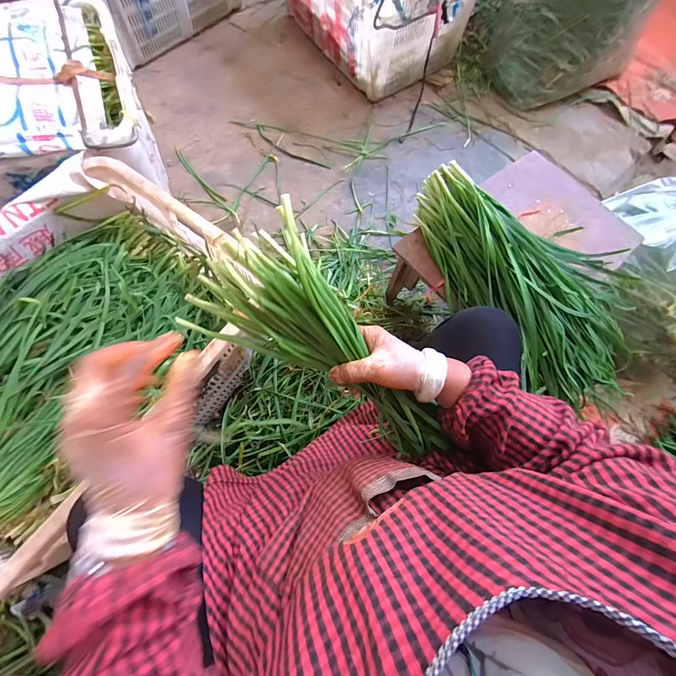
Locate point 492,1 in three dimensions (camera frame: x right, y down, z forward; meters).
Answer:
(0.623, -1.356, 1.349)

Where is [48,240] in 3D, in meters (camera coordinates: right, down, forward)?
(-0.579, -0.194, 0.670)

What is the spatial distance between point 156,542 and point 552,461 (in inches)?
14.46

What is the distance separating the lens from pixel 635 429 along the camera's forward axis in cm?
90.3

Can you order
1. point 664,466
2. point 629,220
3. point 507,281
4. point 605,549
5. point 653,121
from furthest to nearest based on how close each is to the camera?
point 653,121, point 629,220, point 507,281, point 664,466, point 605,549

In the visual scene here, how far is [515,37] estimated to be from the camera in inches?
43.31

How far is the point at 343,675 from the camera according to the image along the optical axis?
0.197m

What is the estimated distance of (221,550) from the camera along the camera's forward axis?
1.395 ft

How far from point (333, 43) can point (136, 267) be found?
111.1 cm

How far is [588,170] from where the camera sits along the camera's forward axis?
3.892ft

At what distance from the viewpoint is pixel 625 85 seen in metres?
1.287

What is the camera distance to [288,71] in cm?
124.8

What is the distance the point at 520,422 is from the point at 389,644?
10.10 inches

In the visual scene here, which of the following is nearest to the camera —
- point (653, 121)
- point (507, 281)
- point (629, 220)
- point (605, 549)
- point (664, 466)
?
point (605, 549)

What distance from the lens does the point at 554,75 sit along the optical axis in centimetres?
112.4

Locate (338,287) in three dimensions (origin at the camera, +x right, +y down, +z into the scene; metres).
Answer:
(0.001, -0.133, 0.884)

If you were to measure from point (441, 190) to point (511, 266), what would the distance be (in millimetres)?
183

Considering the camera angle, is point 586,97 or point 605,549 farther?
point 586,97

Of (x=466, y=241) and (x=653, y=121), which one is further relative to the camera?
(x=653, y=121)

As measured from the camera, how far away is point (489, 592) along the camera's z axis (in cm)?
17.6

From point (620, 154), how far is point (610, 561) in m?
1.488

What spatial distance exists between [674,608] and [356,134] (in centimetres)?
131.4

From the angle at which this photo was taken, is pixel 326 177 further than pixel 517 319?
Yes
